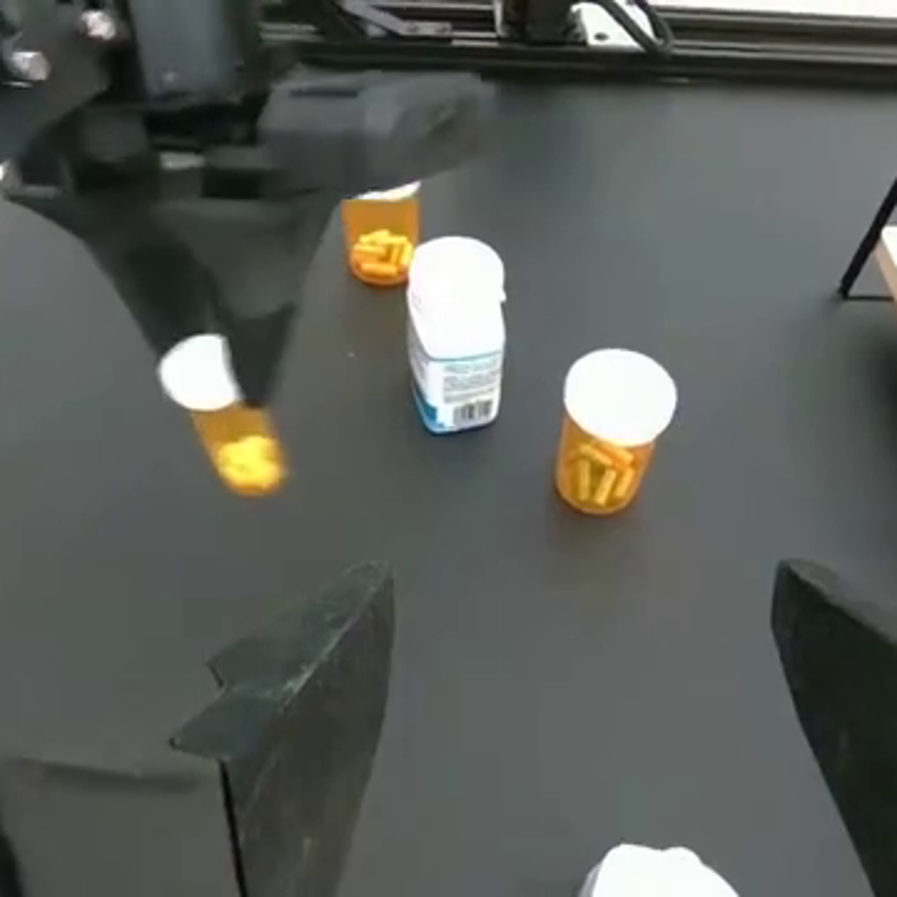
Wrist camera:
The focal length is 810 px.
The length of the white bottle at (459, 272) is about 9.0 centimetres.
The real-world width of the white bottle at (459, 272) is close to 4.1 centimetres.
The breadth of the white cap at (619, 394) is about 4.5 centimetres.
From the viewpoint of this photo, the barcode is 38.4 centimetres away.
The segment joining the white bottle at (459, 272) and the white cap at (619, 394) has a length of 8.4 centimetres.
